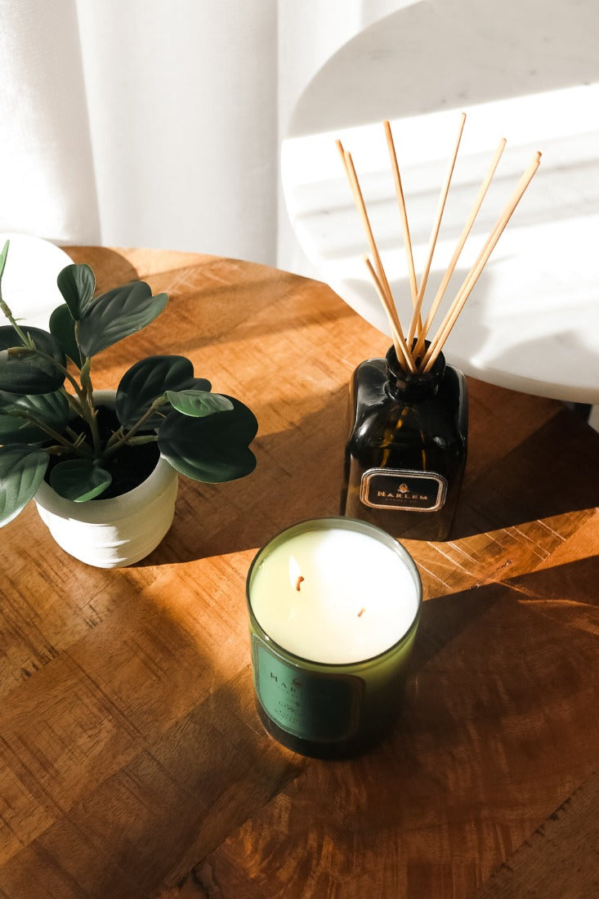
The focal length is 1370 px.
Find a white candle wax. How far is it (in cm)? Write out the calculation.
Pixel: (333, 596)
Edges: (251, 587), (418, 601)
Apparent size = sqrt((418 - 251)^2 + (601 - 587)^2) = 168 px
Actual size: about 8.4 cm
Depth = focal length * actual size / apparent size = 1370 * 8.4 / 168 = 68.5 cm
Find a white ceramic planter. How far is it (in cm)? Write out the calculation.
Pixel: (113, 518)
Edges: (51, 534), (176, 498)
Apparent size = sqrt((176 - 51)^2 + (534 - 498)^2) = 130 px
Actual size: about 7.0 cm
Depth = focal length * actual size / apparent size = 1370 * 7.0 / 130 = 73.8 cm
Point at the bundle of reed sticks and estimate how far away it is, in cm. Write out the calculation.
Pixel: (419, 328)
Edges: (409, 369), (462, 113)
Apparent size = sqrt((462 - 409)^2 + (369 - 113)^2) = 261 px
Actual size: about 13.2 cm
Depth = focal length * actual size / apparent size = 1370 * 13.2 / 261 = 69.3 cm
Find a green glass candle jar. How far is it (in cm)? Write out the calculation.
Pixel: (332, 634)
Edges: (323, 756), (339, 517)
Apparent size = sqrt((339 - 323)^2 + (756 - 517)^2) = 240 px
Actual size: about 12.0 cm
Depth = focal length * actual size / apparent size = 1370 * 12.0 / 240 = 68.5 cm
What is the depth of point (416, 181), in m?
0.90
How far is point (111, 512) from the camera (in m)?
0.73
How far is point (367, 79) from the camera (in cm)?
94.3
